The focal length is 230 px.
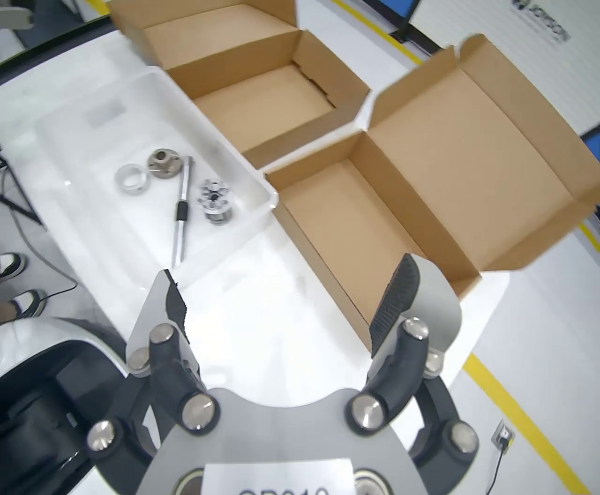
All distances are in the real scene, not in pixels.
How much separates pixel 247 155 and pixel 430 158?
30.4 cm

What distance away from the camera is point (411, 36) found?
5.105 feet

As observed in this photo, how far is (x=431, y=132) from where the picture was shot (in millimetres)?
365

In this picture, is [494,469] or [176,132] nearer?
[176,132]

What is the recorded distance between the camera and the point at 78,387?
21.95 inches

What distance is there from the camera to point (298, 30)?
455 mm

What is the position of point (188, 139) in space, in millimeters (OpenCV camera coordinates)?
(-192, -192, 399)

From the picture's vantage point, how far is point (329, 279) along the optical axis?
319 millimetres

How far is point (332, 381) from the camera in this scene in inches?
12.57

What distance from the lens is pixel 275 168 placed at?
13.35 inches

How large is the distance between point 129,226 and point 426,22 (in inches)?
88.00

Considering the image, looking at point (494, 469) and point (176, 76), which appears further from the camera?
point (494, 469)

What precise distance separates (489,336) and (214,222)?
1271 mm

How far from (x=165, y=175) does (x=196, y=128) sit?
0.093 metres

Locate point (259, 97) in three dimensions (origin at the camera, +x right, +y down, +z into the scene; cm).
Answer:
(-7.2, -30.9, 45.4)

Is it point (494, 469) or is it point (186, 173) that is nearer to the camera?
point (186, 173)

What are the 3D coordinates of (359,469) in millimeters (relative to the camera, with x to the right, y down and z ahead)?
(15, 52, 50)

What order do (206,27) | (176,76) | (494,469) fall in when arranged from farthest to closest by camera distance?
1. (494,469)
2. (206,27)
3. (176,76)

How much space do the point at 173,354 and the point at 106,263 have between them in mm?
339

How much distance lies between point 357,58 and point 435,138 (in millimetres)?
531

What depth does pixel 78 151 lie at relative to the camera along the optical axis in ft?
1.180

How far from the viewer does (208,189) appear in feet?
1.120

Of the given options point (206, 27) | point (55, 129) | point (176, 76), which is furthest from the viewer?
point (206, 27)
